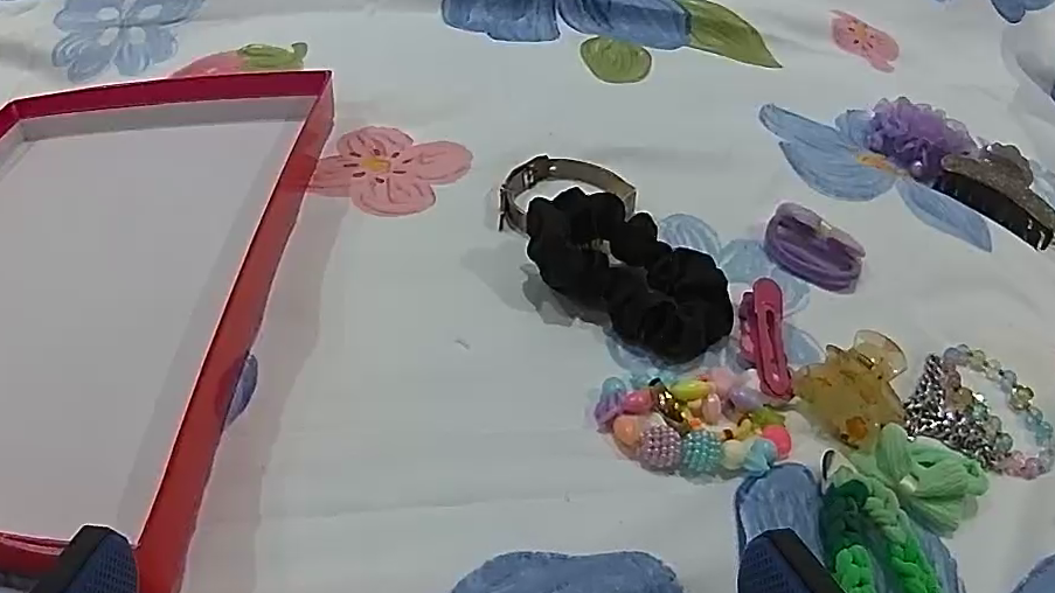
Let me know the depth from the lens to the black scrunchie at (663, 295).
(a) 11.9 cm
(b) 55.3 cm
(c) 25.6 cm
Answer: c
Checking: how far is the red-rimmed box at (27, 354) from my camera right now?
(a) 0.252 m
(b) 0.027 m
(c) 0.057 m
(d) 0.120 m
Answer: a
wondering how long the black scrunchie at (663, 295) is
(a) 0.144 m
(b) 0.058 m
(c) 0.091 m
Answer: c
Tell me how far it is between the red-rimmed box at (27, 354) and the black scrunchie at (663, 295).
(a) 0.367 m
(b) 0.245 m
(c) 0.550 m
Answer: b
